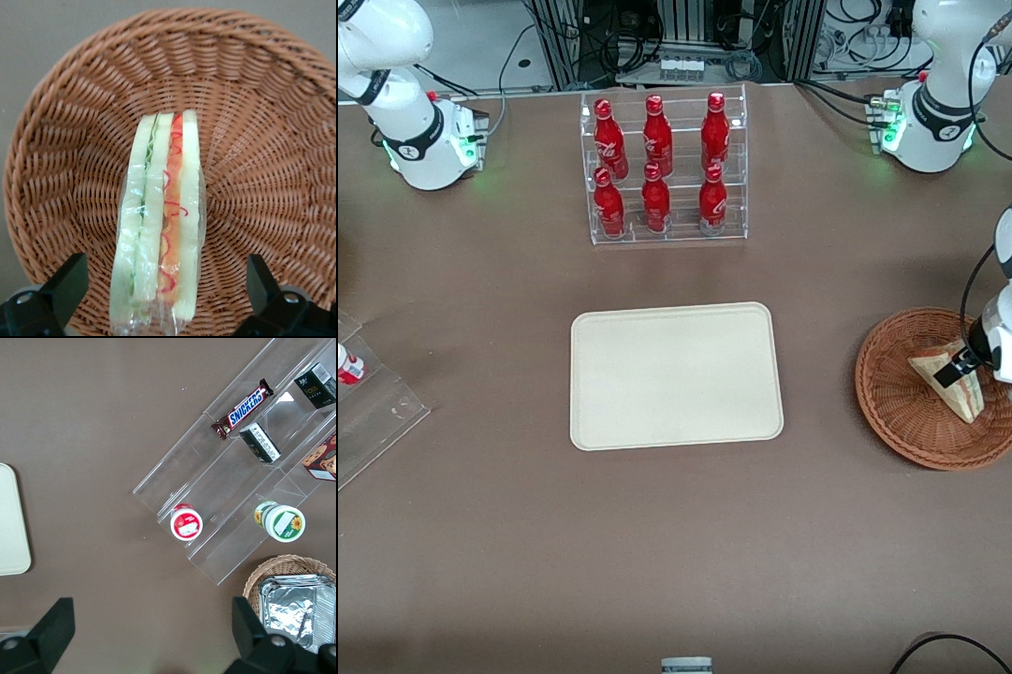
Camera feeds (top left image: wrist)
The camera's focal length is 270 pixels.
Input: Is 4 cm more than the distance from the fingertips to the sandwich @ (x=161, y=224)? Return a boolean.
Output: True
